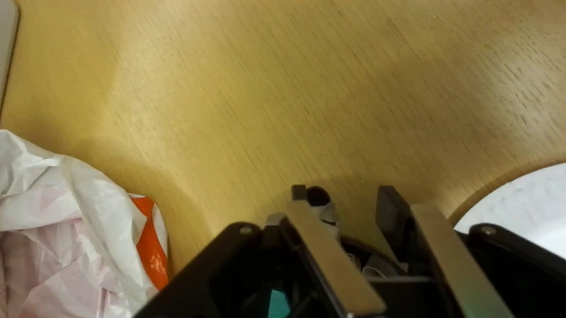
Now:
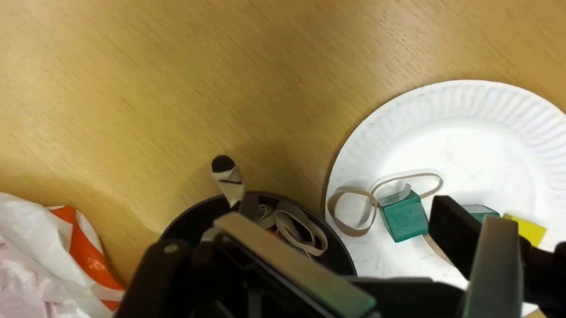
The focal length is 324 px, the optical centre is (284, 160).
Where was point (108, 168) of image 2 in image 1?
[194, 169]
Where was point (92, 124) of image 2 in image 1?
[191, 121]
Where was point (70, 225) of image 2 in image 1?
[145, 218]
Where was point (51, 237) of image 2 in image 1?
[125, 225]
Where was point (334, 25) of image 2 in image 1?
[489, 58]
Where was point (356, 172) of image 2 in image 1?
hidden
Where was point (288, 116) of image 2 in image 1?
[404, 156]
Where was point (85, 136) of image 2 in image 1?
[181, 132]
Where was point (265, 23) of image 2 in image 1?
[400, 44]
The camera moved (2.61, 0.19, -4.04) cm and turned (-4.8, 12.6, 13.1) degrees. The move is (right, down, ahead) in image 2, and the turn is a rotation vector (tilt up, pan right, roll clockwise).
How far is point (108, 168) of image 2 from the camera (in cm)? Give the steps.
In image 1: (194, 169)
Lens distortion: small
Corrected for the turn = (194, 169) rotated by (4.8, -12.6, -13.1) degrees = (113, 172)
Disparity in x = 113 - 108 = 5 px, too small to triangulate
Estimated depth ≈ 32.2 cm
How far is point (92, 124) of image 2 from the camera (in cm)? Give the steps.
In image 1: (191, 121)
Lens distortion: small
Corrected for the turn = (191, 121) rotated by (4.8, -12.6, -13.1) degrees = (95, 121)
Disparity in x = 95 - 92 = 3 px, too small to triangulate
Estimated depth ≈ 31.6 cm
